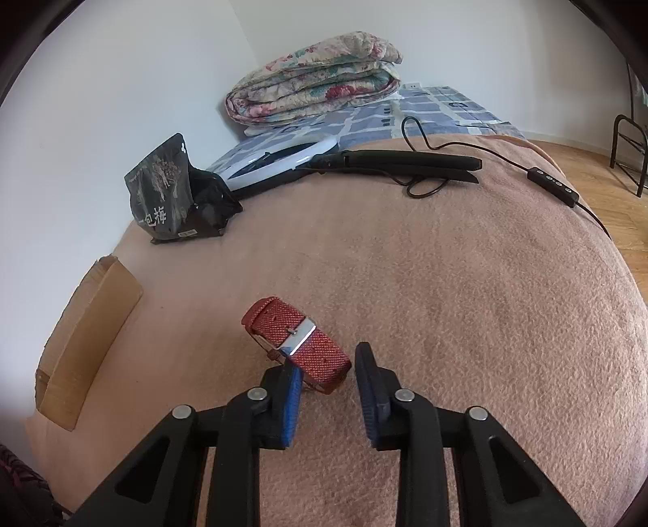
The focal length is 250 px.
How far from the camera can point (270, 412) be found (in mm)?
72

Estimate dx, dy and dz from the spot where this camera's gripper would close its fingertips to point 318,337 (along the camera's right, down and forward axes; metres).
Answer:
(-0.004, -0.012, -0.022)

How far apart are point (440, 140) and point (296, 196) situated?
0.754 feet

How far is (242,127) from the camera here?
39.99 inches

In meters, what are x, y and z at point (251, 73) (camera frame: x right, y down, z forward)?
(-0.307, -0.860, 0.733)

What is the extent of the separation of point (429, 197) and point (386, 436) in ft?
0.735

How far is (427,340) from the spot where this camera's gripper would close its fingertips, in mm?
57

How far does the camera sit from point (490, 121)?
38.5 cm

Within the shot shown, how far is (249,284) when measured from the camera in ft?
0.707

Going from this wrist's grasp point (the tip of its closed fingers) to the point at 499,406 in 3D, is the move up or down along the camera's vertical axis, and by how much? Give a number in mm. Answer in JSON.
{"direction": "down", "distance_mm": 26}

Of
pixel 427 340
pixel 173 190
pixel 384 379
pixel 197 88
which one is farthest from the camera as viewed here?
pixel 197 88

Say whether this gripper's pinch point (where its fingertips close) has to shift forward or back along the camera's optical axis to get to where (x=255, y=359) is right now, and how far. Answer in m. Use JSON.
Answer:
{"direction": "forward", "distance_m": 0.030}

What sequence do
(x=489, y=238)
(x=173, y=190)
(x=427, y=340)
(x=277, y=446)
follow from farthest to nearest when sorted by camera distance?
(x=173, y=190)
(x=489, y=238)
(x=427, y=340)
(x=277, y=446)

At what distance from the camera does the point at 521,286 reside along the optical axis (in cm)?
12.8

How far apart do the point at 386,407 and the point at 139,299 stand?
347mm

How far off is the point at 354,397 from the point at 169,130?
100.4 centimetres

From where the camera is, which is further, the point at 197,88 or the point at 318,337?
the point at 197,88

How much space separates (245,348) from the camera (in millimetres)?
167

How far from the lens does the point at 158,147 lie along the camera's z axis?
0.808 ft

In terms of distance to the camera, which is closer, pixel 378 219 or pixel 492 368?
pixel 492 368

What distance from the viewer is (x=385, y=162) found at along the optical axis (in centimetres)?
26.4

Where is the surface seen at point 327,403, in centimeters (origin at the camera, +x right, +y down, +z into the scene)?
(0.1, 6.6, 12.4)

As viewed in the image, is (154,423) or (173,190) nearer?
(154,423)

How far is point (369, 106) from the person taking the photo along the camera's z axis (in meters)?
0.724

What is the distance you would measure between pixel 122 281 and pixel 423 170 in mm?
396

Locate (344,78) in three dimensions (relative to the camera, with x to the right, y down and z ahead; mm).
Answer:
(74, -768, 715)

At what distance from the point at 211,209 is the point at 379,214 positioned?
0.707ft
